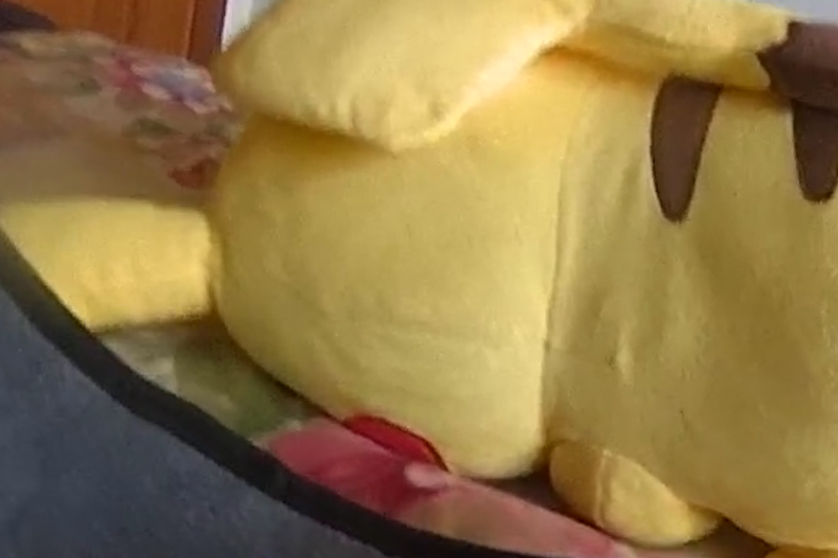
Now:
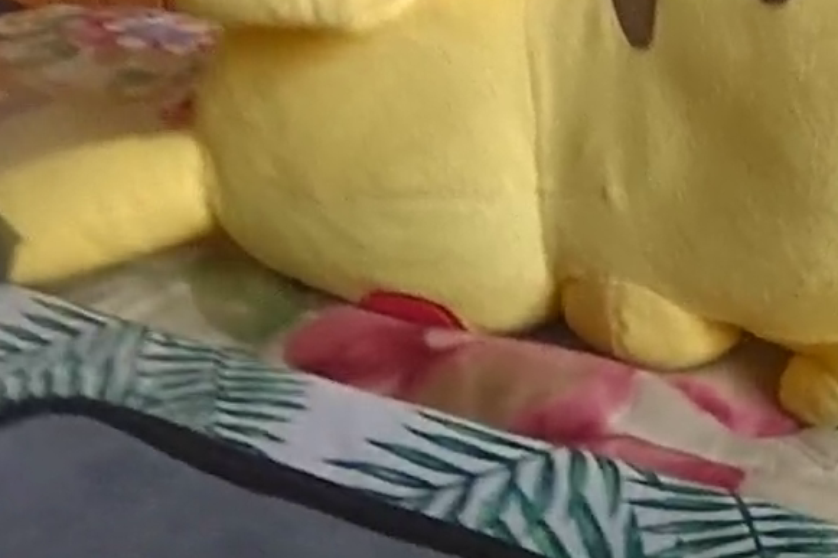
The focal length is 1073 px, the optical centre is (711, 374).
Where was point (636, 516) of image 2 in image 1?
out of view
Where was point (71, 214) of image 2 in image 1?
[71, 269]
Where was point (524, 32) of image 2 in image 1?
[558, 181]
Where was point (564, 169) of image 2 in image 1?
[576, 329]
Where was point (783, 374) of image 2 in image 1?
out of view
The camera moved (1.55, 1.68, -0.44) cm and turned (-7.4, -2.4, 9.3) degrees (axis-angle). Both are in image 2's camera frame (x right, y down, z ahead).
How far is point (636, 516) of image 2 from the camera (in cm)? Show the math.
Match in image 1: out of view, so can't triangulate
Depth ≈ 31.1 cm
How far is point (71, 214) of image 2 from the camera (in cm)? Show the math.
Match in image 1: (71, 269)
Lens distortion: too large to triangulate
Depth ≈ 40.1 cm
